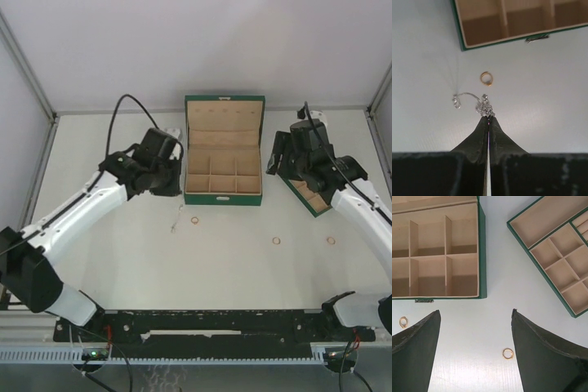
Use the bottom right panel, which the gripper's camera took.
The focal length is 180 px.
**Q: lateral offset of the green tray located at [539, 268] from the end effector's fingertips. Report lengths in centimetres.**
right: 11.6

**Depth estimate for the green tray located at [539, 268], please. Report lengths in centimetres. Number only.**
32.0

